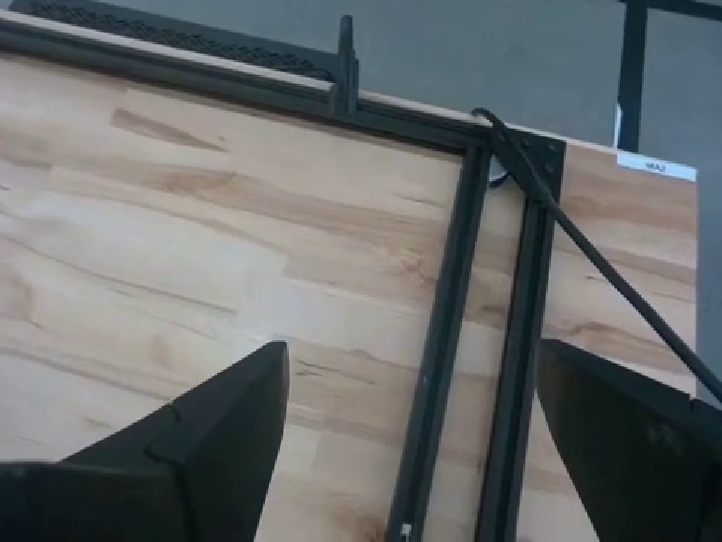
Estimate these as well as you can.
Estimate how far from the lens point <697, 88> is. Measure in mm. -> Approximately 1559 mm.
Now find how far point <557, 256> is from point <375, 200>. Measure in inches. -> Approximately 5.9 in.
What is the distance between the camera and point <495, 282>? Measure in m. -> Approximately 0.368 m.
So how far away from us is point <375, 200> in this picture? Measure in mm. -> Approximately 389 mm.
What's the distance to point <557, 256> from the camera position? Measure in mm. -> Approximately 377 mm.
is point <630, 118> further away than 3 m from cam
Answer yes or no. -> No.
